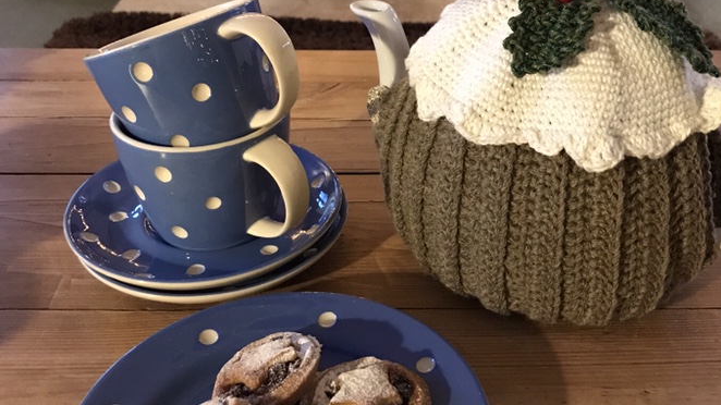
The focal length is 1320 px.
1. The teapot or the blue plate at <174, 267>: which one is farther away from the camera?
The more distant is the blue plate.
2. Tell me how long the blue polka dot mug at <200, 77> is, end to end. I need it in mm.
114 mm end to end.
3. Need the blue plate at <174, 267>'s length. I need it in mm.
Around 159 mm long.
